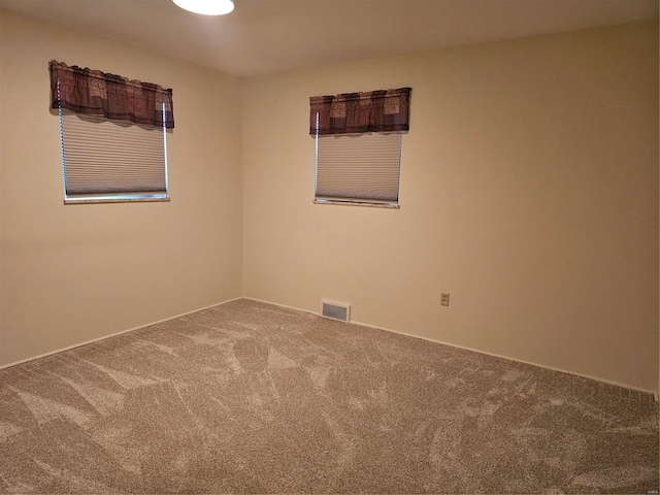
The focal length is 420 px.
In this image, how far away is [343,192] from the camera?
391 centimetres

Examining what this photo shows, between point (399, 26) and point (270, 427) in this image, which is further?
point (399, 26)

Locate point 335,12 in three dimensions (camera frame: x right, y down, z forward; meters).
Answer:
(0.04, -1.48, 2.64)

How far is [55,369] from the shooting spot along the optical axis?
287cm

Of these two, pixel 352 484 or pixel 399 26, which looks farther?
pixel 399 26

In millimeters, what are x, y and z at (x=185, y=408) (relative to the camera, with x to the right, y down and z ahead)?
(-842, 938, 2432)

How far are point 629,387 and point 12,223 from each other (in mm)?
4305

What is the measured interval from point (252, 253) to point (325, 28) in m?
2.49

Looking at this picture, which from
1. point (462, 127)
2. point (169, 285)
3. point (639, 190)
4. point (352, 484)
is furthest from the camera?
point (169, 285)

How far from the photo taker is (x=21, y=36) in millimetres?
2746

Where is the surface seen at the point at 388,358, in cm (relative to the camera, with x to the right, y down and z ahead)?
(45, 85, 322)

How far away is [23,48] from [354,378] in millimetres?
3111

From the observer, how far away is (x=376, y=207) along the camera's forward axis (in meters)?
3.74

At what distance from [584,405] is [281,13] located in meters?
3.11

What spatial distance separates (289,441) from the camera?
7.06 feet

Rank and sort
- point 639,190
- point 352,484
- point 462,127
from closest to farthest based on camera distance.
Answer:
point 352,484 → point 639,190 → point 462,127

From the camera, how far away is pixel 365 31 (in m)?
2.96

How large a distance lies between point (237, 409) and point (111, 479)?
2.40 feet

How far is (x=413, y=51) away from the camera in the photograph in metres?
3.38

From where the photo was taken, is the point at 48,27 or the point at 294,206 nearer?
the point at 48,27

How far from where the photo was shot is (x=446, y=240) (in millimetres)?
3434

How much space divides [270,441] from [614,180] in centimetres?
268

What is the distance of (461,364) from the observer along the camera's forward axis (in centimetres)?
315
